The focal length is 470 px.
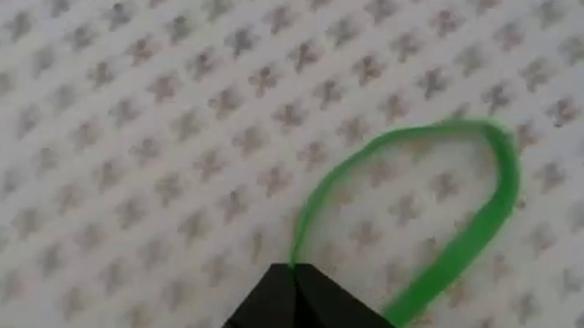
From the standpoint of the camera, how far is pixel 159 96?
11.9cm

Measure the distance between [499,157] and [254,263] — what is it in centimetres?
6.3

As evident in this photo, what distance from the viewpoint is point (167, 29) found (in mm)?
121

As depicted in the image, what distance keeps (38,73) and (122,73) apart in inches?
0.89

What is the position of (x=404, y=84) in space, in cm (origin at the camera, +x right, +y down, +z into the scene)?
(2.7, -1.9, 11.9)

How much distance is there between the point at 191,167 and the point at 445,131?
0.203 ft

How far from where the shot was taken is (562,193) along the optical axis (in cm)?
11.4

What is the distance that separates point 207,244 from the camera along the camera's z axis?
11.2cm

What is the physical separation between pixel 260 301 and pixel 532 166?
0.242 feet

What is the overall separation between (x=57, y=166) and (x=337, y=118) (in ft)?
0.235

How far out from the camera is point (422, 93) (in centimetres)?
11.8

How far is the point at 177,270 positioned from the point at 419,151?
65 mm

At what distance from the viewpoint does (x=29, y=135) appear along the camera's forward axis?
11.6cm

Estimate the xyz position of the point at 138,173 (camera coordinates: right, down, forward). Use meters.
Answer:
(-0.038, 0.002, 0.115)

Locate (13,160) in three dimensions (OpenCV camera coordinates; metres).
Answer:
(-0.071, -0.001, 0.115)

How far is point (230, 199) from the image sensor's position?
0.375 feet

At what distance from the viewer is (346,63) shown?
0.393 ft

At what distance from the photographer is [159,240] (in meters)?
0.112
